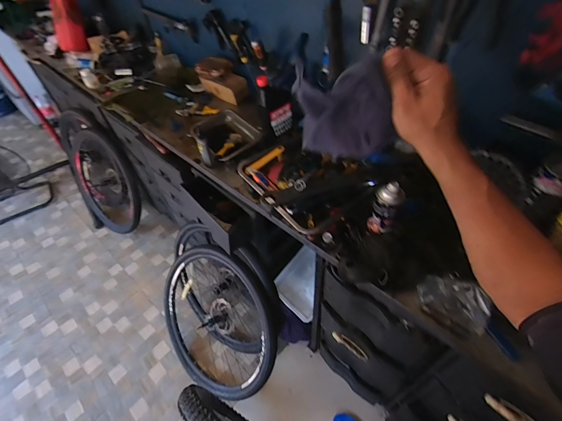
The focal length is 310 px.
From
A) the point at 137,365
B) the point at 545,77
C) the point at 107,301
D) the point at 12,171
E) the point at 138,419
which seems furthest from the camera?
the point at 12,171

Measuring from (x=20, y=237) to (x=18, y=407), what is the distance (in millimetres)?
1103

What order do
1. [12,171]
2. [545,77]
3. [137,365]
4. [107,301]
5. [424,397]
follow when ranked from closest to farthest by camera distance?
[545,77] → [424,397] → [137,365] → [107,301] → [12,171]

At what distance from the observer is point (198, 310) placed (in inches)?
60.82

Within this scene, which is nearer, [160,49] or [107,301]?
[160,49]

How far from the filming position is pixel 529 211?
70.4 centimetres

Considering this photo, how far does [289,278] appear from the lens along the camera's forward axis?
59.46 inches

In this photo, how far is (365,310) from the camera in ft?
2.578

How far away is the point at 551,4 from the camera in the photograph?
20.21 inches

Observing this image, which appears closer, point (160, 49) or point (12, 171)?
point (160, 49)

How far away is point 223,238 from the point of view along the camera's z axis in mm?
1073

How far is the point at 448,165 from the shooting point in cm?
34.9

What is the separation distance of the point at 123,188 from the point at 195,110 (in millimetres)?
931

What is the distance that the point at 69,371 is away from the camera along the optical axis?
57.22 inches

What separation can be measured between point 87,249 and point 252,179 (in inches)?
63.19

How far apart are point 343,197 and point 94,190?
1.918m

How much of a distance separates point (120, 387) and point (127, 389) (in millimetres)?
32

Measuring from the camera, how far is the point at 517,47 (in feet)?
1.965

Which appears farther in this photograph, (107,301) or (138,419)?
(107,301)

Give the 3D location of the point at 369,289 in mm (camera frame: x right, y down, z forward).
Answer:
(208, 187, 724)

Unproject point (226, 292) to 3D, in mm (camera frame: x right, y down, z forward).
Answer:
(-246, 368, 1371)

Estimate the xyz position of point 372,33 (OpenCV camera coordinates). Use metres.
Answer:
(0.229, -0.443, 0.765)

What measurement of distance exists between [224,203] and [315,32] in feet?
2.145
